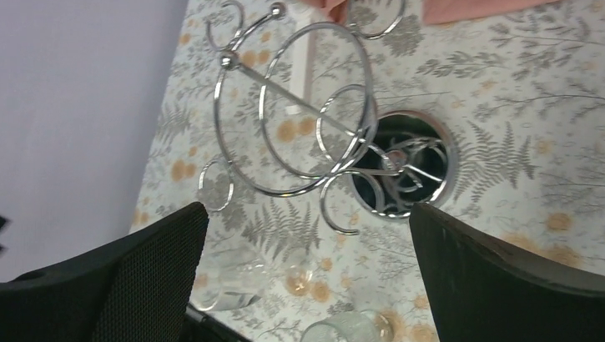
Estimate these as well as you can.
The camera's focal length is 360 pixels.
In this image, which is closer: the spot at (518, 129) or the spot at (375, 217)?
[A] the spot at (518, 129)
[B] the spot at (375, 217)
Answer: A
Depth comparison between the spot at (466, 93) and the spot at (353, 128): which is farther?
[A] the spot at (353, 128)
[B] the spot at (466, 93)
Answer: A
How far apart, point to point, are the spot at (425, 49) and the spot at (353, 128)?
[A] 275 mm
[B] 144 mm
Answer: B
